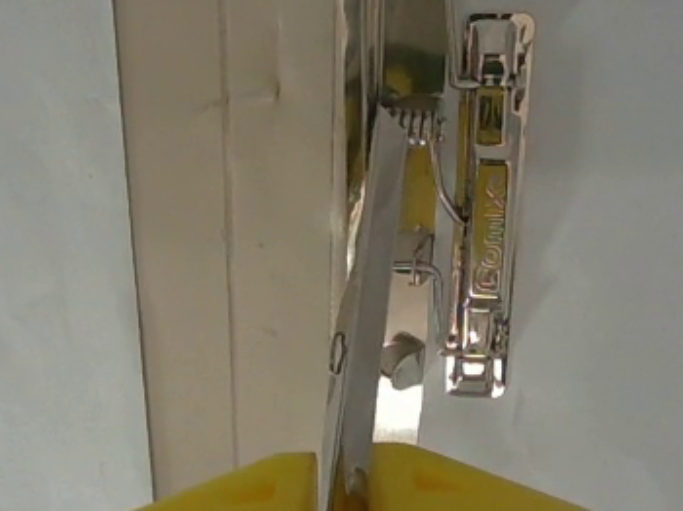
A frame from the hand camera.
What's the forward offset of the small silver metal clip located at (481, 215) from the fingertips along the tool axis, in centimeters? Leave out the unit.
5
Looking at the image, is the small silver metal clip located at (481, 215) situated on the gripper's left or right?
right
